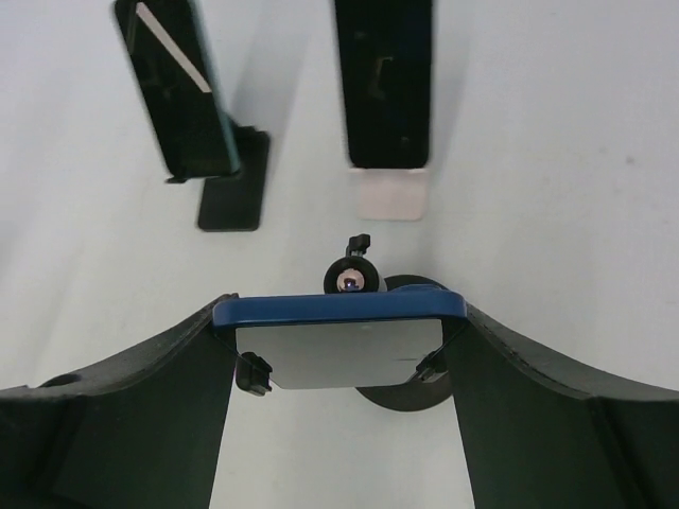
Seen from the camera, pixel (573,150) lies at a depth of 38cm.
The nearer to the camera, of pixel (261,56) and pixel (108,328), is pixel (108,328).
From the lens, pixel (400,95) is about 32cm away.
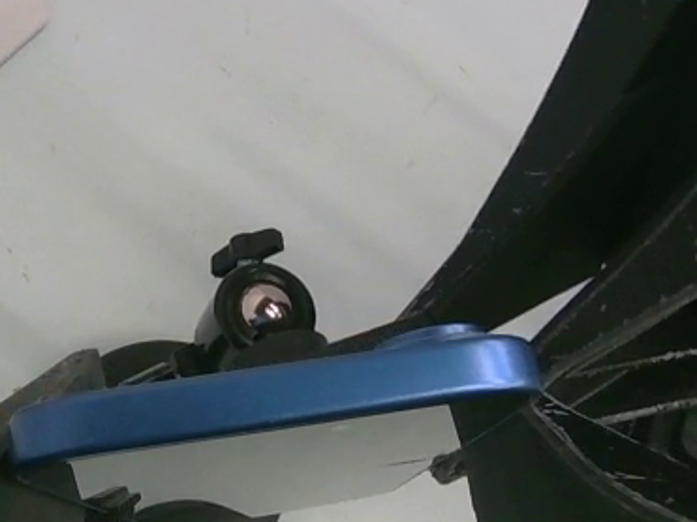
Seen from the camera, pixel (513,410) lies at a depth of 11cm.
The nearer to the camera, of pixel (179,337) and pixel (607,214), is pixel (607,214).
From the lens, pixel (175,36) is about 45cm away.
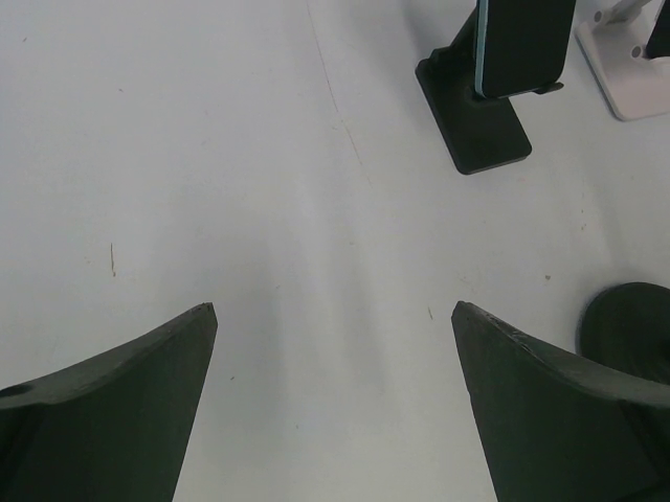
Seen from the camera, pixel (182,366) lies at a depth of 12cm.
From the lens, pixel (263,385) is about 29cm away.
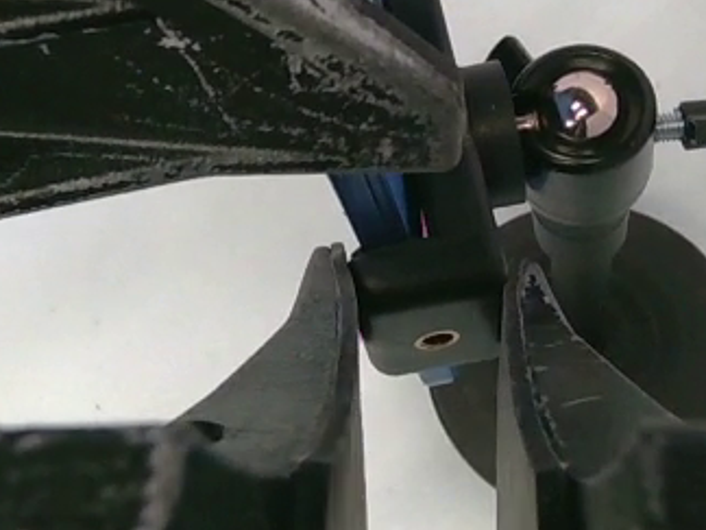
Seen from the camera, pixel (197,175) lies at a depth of 10cm.
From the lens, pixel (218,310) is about 36cm away.
